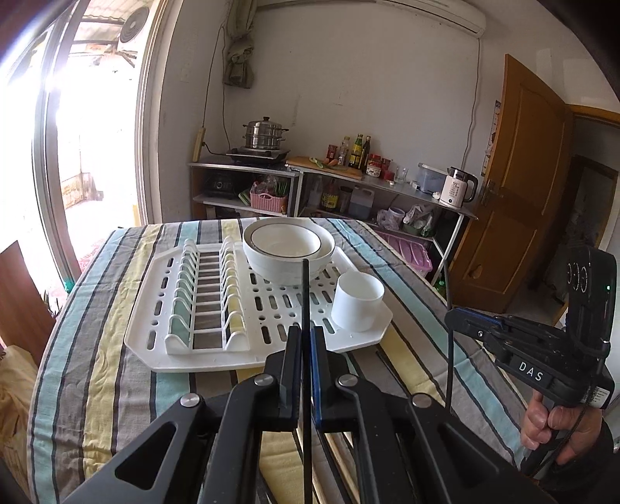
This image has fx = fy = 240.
> For this image, determine the depth of pixel (333, 149). [m]
1.53
> For this image, determine the depth of pixel (484, 412). [m]
0.23
> For this image, determine the depth of pixel (334, 85). [m]
1.30
> For this image, determine the depth of pixel (483, 184). [m]
1.14
> For this image, determine the depth of pixel (378, 185). [m]
1.24
